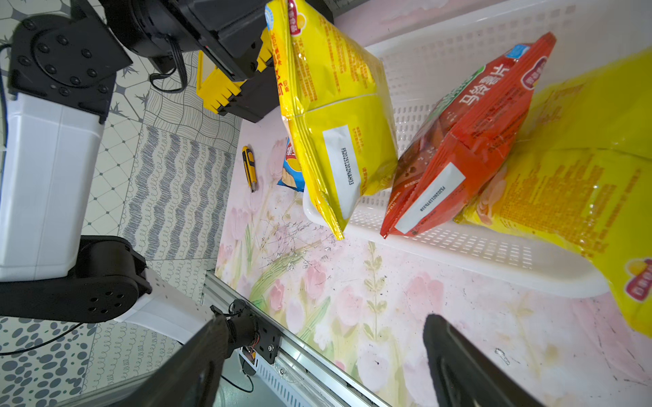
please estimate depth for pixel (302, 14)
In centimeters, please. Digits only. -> 15.5
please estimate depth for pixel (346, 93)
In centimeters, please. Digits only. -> 16.5
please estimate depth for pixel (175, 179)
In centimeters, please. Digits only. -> 69.6
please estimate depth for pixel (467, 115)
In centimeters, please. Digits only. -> 17.7
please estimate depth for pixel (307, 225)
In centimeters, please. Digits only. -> 52.1
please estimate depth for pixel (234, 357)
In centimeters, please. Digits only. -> 61.3
